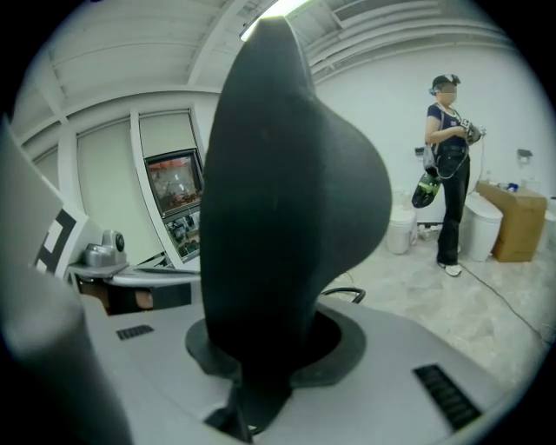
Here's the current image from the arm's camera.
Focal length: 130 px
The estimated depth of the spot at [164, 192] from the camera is 1.34m.
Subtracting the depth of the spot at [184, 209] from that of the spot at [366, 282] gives -0.51m.
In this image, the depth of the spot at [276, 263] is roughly 0.05m.
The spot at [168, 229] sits 1.33m from the camera.
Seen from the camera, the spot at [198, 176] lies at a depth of 1.64m.
